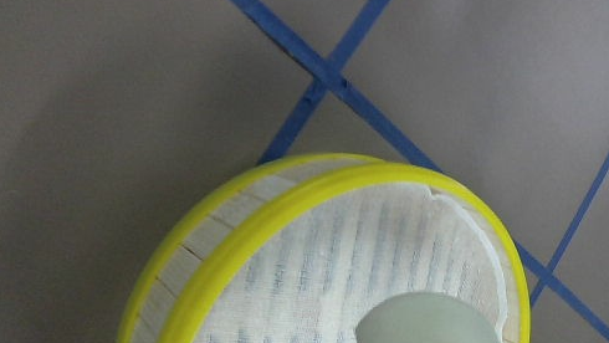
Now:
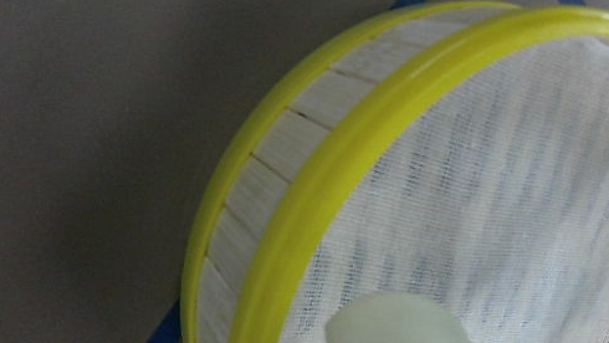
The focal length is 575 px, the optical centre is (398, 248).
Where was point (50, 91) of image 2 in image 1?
[13, 251]
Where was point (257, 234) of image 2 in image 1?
[157, 334]
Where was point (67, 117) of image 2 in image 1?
[25, 266]
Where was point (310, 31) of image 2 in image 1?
[195, 189]
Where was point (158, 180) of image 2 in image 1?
[91, 301]
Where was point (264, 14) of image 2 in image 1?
[160, 183]
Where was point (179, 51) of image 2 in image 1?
[102, 214]
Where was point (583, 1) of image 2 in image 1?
[405, 140]
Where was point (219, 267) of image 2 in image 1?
out of view
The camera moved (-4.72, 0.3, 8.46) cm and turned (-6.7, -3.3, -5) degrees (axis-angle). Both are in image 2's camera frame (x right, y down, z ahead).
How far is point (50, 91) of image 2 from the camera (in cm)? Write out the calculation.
Match in image 1: (13, 251)
Lens distortion: small
Without the rotation = (13, 251) rotated by (6.7, 3.3, 5) degrees = (60, 153)
Disparity in y = 153 - 91 = 62 px
Pixels from centre = 153 - 248 = -95 px
Depth = (focal length * move down - pixels from centre * move ahead) / disparity = (575 * 0.3 - (-95) * 8.46) / 62 = (172.5 - (-803.7)) / 62 = 976.2 / 62 = 15.7 cm
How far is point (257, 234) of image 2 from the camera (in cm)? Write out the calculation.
Match in image 1: (157, 334)
Lens distortion: small
Without the rotation = (157, 334) rotated by (6.7, 3.3, 5) degrees = (193, 246)
Disparity in x = 193 - 257 = -64 px
Pixels from centre = 193 - 398 = -205 px
Depth = (focal length * move right - pixels from centre * move ahead) / disparity = (575 * (-4.72) - (-205) * 8.46) / (-64) = (-2714 - (-1734.3)) / (-64) = -979.7 / (-64) = 15.3 cm
